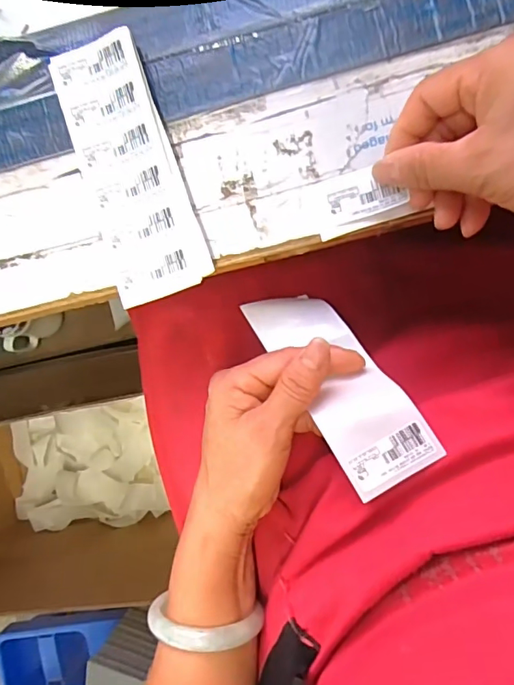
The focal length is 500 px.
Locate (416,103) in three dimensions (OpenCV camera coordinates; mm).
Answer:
(81, -121, 250)

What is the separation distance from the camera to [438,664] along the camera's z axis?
0.201m

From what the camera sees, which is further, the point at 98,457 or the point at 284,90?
the point at 98,457

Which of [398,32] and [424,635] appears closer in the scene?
[424,635]

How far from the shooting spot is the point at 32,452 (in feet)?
3.566

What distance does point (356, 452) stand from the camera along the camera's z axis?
269 mm

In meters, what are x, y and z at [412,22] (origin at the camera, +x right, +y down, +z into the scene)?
(0.088, -0.182, 0.281)

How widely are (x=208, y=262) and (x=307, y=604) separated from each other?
0.200 meters

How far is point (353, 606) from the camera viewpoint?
244 mm

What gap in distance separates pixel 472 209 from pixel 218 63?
0.565 feet

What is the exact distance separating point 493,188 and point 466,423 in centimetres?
12.7

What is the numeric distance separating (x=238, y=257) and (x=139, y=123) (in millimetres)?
97

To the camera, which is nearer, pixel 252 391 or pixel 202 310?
pixel 252 391

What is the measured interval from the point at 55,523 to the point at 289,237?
0.966m

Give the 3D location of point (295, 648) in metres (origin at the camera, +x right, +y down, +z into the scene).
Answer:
(0.021, 0.167, 0.270)

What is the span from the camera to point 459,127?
254 millimetres

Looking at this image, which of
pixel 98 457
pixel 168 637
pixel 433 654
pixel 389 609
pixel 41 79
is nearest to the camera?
pixel 433 654

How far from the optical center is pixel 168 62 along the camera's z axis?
0.988 ft

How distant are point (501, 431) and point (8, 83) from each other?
35.8 cm

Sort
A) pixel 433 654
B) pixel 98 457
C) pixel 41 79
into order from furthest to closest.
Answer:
pixel 98 457 → pixel 41 79 → pixel 433 654

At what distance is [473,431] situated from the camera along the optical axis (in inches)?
10.56

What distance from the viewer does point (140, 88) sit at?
290 millimetres

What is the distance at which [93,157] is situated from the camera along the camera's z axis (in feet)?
0.977
